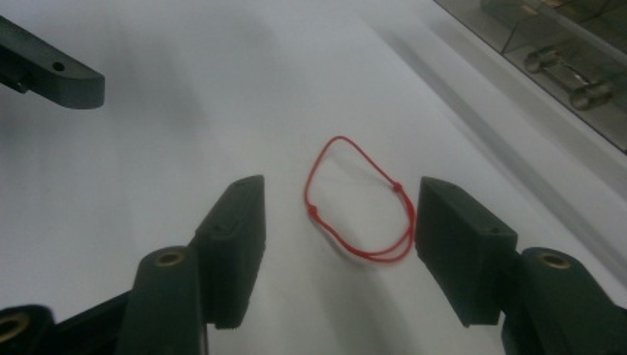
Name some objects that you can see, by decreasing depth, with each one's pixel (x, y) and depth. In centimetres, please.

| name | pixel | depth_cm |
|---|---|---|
| red string bracelet | [402, 247] | 14.6 |
| clear acrylic box | [575, 51] | 13.3 |

